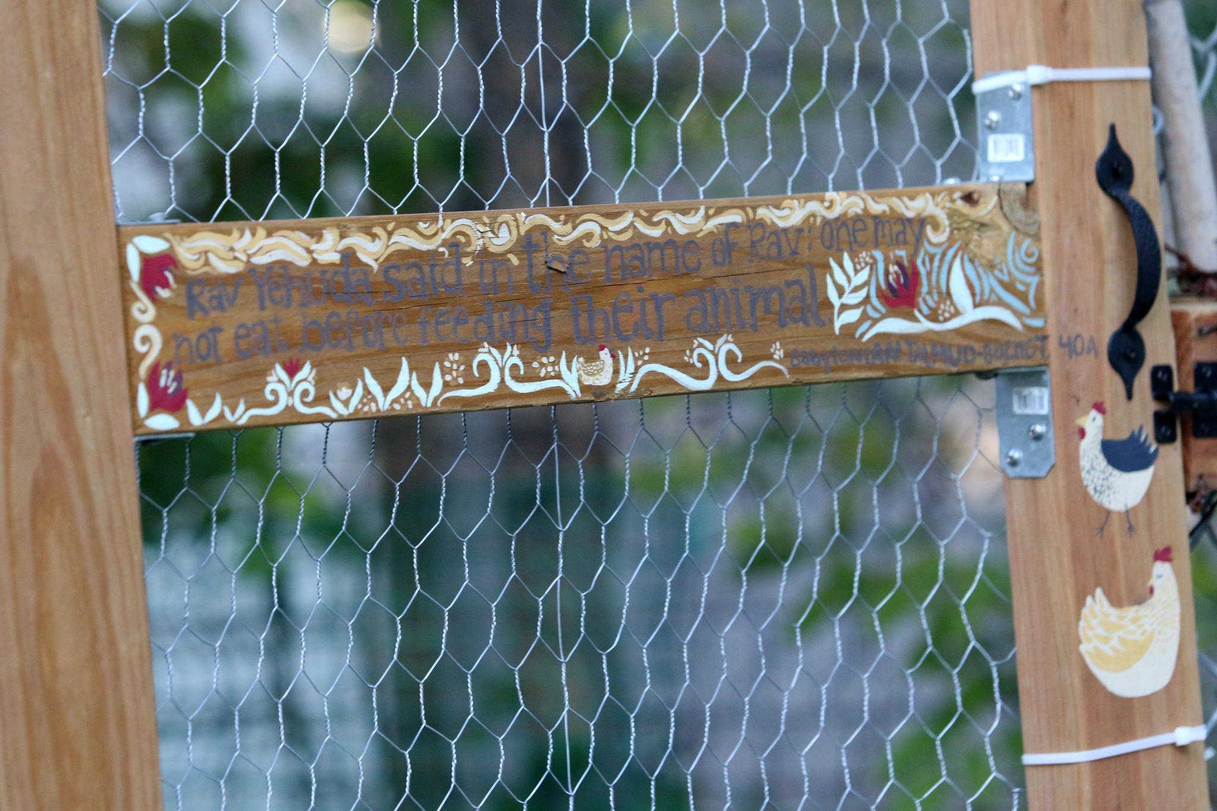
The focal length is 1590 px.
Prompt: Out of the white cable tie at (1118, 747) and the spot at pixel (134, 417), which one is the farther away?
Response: The white cable tie at (1118, 747)

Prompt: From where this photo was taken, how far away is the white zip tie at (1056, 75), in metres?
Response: About 0.779 metres

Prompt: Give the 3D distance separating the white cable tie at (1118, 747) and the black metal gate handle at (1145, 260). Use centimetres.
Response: About 24.0 centimetres

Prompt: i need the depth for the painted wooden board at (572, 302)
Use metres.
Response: About 0.715 metres

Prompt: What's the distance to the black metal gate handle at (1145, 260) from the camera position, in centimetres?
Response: About 77.4 centimetres

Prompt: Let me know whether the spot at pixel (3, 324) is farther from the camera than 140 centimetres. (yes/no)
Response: No

